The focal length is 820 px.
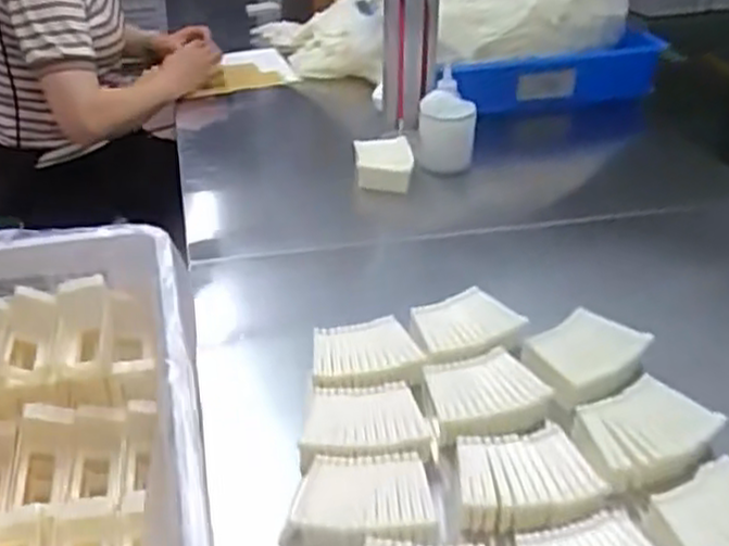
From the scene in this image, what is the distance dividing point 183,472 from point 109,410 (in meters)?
0.250

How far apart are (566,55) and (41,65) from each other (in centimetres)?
92.0

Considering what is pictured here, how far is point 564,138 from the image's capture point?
5.233 feet

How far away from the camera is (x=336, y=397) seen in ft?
2.625

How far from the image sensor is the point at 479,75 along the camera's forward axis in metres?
1.411

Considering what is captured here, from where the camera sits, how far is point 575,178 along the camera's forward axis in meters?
1.670

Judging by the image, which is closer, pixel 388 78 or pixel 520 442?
pixel 520 442

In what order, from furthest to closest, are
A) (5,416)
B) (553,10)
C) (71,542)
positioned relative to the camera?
(553,10) → (5,416) → (71,542)

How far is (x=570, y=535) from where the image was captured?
2.133 ft

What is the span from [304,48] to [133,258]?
1072mm

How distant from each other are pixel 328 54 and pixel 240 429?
2.676ft

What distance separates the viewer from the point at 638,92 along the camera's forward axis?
5.192ft

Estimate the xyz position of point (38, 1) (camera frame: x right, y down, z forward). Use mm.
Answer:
(-545, -456, 1315)

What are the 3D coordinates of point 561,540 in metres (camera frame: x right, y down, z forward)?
(0.147, 0.204, 0.648)

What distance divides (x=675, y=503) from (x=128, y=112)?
1203 mm

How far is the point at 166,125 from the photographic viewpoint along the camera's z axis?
5.539 feet

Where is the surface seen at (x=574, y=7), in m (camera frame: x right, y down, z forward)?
(0.334, -0.433, 1.399)

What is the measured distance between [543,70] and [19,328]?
101.2 centimetres

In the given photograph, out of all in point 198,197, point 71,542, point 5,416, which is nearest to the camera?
point 71,542

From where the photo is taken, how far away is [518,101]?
1481 millimetres

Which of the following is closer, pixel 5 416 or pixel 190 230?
pixel 5 416

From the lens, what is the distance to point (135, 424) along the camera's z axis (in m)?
0.795
